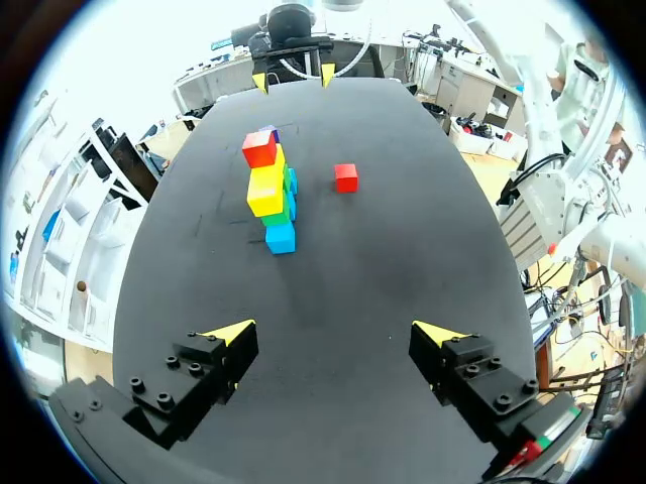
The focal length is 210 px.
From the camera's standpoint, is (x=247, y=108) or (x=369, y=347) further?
(x=247, y=108)

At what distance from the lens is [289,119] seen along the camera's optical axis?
43.5cm

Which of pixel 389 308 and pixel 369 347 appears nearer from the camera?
pixel 369 347

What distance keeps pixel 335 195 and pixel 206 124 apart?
0.512 metres

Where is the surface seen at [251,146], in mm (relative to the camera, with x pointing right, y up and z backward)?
(-83, 103, -191)

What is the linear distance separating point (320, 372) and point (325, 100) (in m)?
0.606

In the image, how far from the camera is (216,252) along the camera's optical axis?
26.9 cm

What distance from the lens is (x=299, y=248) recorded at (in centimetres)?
26.7

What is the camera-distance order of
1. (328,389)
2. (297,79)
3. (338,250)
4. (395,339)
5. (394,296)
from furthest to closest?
(297,79)
(338,250)
(394,296)
(395,339)
(328,389)

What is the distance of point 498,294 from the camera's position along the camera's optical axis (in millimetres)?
221

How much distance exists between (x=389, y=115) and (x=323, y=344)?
0.500m

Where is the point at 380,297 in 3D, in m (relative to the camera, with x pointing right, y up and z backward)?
(0.054, -0.058, -0.233)

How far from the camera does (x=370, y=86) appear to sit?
1.766ft

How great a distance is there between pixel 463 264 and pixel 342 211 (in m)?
0.184

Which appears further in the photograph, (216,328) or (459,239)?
(459,239)

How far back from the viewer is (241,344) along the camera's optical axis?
8.3 centimetres

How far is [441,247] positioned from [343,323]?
16.3cm

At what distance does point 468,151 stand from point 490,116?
26.50 inches

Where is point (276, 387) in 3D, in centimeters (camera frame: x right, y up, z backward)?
(-6.1, -15.2, -18.6)

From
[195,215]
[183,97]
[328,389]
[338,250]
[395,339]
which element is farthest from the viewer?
[183,97]

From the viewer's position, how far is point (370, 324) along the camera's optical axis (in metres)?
0.219

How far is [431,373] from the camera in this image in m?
0.073

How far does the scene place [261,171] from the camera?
21.3 centimetres
